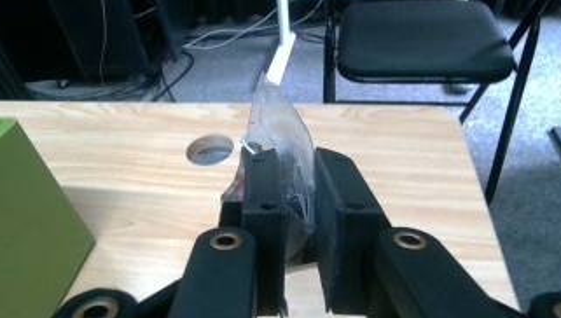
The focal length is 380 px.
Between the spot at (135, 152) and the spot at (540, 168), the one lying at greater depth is the spot at (540, 168).
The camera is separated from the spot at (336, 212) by 8.0 cm.
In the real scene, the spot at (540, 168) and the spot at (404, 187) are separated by 103.0 cm, point to point.
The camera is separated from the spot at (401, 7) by 103.4 cm.
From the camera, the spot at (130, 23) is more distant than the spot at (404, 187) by 109.6 cm.
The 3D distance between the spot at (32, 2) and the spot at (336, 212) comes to 157.2 cm.
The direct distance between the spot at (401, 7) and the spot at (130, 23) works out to 98.6 cm.
